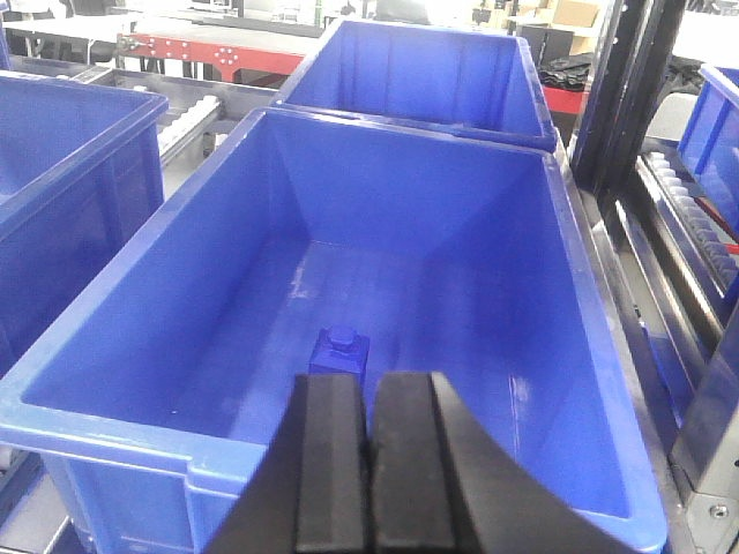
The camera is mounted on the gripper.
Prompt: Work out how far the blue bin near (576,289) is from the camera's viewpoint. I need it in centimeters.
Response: 43.5 cm.

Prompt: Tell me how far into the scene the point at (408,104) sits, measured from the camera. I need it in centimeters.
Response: 110.8 cm.

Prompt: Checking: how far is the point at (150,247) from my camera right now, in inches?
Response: 16.9 in.

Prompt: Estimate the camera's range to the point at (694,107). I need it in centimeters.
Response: 103.8 cm.

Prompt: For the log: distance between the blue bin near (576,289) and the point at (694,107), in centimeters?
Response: 79.5 cm.

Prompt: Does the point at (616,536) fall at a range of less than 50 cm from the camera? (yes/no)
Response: Yes.

